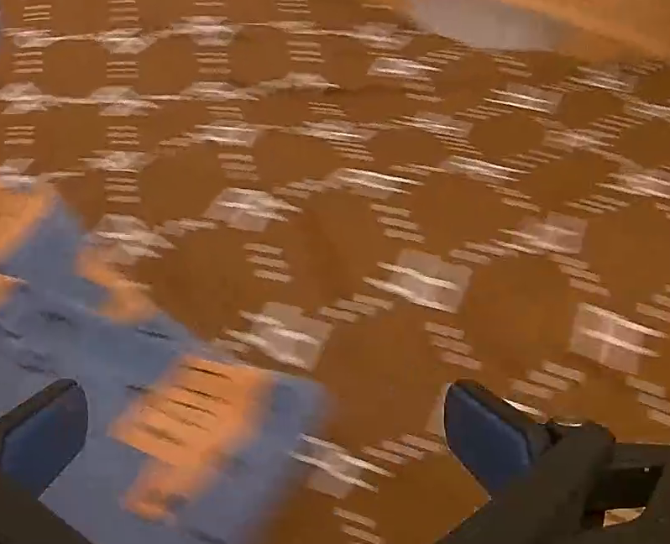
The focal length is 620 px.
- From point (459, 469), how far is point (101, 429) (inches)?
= 5.7
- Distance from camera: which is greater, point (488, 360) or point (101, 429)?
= point (488, 360)
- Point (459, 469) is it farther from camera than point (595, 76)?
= No
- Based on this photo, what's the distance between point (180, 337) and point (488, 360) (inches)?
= 5.5
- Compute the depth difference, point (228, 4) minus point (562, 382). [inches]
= 8.8
